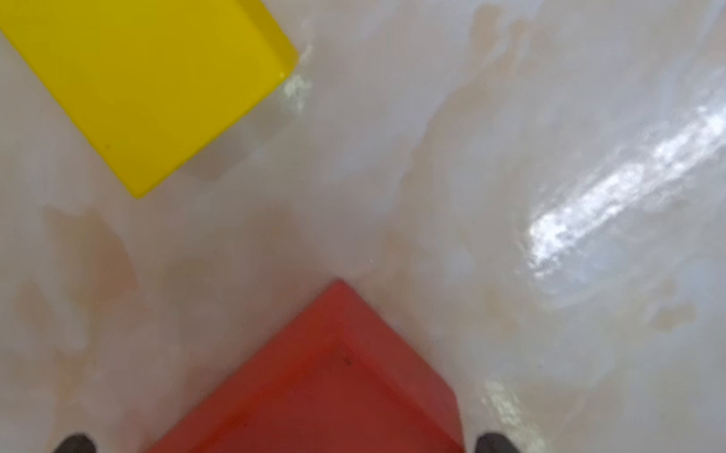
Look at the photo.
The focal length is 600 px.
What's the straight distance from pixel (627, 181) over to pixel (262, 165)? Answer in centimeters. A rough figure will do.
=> It comes to 6 cm.
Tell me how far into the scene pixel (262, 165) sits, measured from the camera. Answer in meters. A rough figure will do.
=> Depth: 0.10 m.
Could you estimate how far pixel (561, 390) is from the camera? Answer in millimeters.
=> Approximately 116 mm.
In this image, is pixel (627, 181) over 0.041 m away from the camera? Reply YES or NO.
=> YES
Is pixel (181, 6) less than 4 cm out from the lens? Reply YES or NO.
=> NO
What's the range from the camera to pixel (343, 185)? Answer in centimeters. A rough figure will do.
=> I'd say 10 cm.
